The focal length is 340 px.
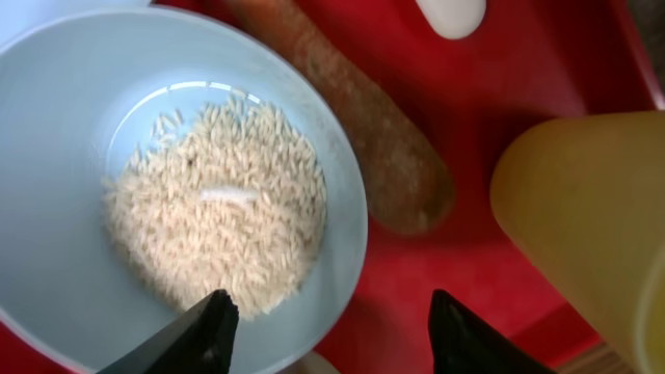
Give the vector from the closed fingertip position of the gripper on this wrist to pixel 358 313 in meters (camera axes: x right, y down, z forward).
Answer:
(0.013, 0.027, 0.068)

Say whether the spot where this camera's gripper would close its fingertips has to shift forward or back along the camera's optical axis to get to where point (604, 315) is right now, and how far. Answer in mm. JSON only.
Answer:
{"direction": "back", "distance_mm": 19}

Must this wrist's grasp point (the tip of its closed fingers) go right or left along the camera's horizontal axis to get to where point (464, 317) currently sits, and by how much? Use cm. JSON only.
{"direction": "right", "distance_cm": 3.0}

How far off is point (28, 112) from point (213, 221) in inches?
2.50

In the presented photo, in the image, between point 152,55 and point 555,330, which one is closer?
point 152,55

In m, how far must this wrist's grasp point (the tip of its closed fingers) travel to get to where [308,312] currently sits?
0.025

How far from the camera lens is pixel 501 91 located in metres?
0.135

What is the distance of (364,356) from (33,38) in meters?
0.176

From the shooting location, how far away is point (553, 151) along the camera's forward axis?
0.349 ft

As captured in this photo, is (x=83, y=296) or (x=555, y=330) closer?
(x=83, y=296)

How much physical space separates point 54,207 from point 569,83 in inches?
7.79

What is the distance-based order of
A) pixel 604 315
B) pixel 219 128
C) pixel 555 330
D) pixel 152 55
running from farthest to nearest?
pixel 555 330 → pixel 219 128 → pixel 152 55 → pixel 604 315

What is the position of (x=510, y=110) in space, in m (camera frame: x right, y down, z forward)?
(0.073, -0.032, 0.138)

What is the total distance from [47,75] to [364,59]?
0.100 m

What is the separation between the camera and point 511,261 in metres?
0.158

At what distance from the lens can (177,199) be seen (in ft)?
0.418

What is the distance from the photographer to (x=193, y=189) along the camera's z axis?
126mm

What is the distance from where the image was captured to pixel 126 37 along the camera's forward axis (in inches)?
3.49

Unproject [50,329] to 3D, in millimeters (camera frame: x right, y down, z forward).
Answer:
(-91, 45, 107)

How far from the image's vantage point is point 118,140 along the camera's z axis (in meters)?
0.122

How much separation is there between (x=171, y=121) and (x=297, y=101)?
5.0cm

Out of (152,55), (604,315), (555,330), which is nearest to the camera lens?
(604,315)

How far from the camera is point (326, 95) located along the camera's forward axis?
0.356 feet

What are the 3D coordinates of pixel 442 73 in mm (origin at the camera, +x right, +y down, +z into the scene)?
(43, -45, 132)

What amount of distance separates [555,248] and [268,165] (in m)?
0.094

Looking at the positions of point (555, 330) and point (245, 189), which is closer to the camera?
point (245, 189)

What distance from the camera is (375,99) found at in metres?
0.110
